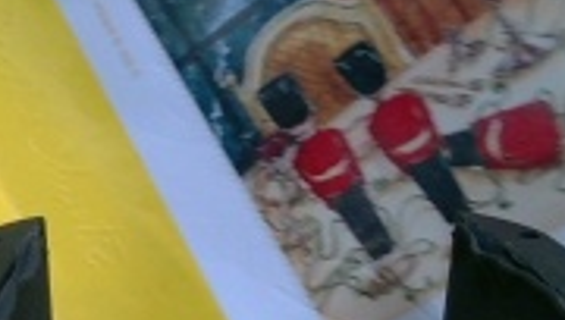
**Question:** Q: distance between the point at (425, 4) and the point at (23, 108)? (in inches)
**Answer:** My estimate is 3 in.

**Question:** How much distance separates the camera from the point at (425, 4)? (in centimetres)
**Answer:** 13 cm, roughly.

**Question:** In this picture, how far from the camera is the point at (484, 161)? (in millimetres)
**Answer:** Roughly 127 mm.

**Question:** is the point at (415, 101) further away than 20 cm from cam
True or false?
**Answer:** False.

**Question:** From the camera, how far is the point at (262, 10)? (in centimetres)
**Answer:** Looks like 14 cm.

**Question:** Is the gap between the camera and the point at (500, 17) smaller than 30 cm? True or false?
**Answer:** True.

